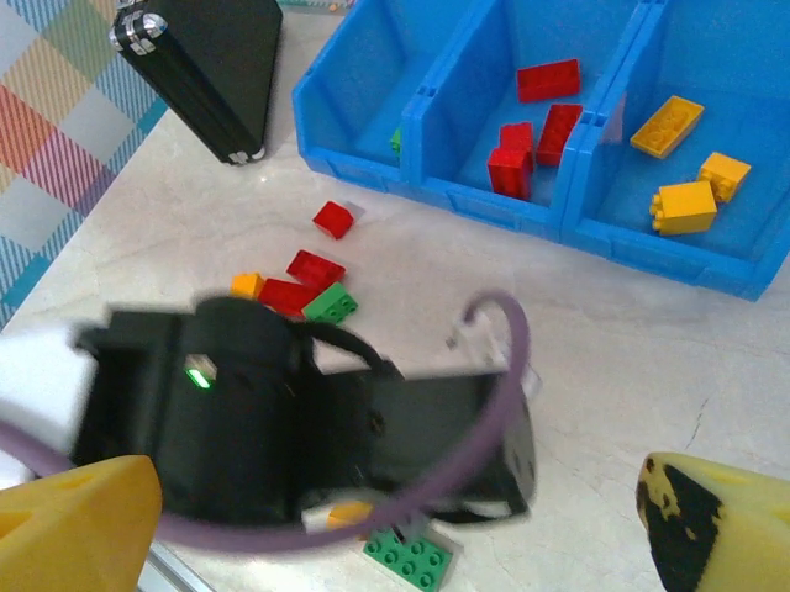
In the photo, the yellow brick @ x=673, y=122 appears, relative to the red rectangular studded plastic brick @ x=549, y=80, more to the right.
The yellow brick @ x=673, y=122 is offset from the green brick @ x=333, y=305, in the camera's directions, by 12.7 inches right, 6.8 inches up and 1.1 inches back.
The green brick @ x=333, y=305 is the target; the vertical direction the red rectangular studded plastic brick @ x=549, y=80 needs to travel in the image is down.
